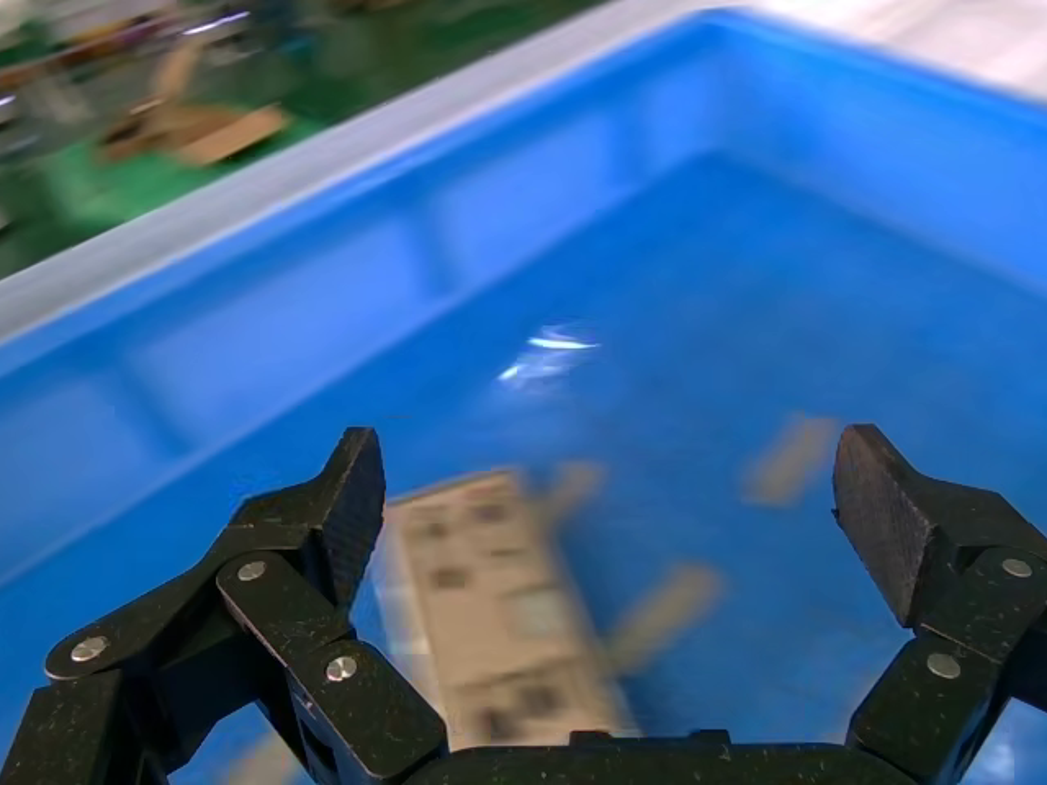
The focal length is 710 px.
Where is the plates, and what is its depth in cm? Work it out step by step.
Position in the image: (499, 612)
Edges: (412, 646), (572, 592)
Apparent size = √((572 - 412)² + (646 - 592)²) = 169 px
Physical size ≈ 4.5 cm
Depth = focal length · physical size / apparent size = 710 · 4.5 / 169 = 18.9 cm
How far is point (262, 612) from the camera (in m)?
0.097
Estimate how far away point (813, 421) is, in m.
0.264
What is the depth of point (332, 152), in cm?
39.4
